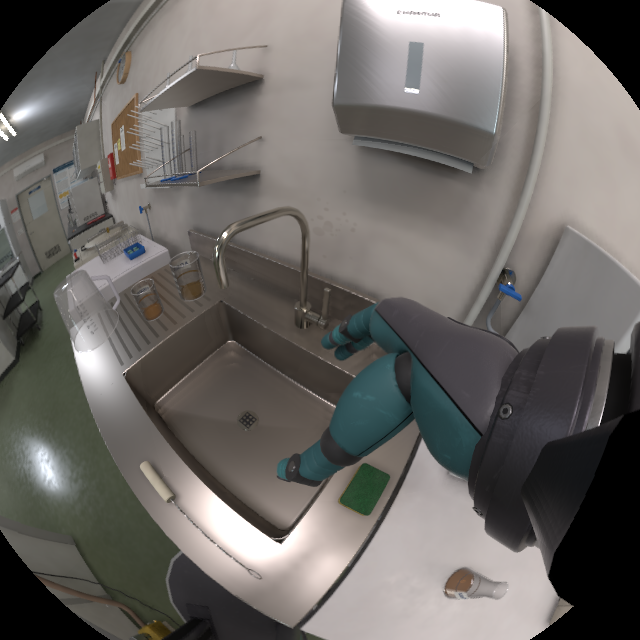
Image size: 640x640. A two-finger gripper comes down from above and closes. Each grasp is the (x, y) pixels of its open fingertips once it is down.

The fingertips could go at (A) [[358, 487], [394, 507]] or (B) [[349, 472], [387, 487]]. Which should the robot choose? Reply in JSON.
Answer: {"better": "B", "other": "finger_hits_object"}

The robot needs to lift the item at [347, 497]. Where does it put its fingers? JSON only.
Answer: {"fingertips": [[343, 480], [381, 498]]}

